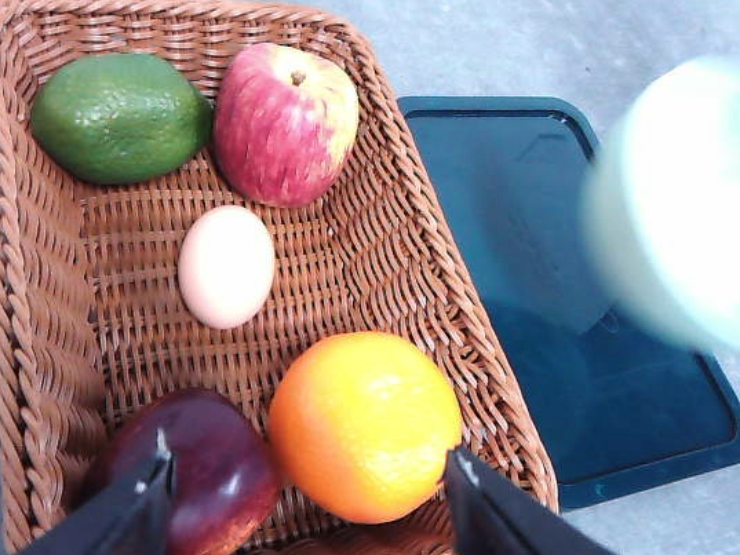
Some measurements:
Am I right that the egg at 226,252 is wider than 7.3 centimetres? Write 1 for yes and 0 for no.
0

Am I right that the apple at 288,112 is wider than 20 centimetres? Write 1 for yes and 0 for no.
0

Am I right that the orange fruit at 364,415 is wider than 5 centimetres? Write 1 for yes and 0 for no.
1

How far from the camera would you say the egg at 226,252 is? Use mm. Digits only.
273

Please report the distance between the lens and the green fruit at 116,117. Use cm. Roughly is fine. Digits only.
28

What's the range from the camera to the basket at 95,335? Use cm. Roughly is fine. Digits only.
28

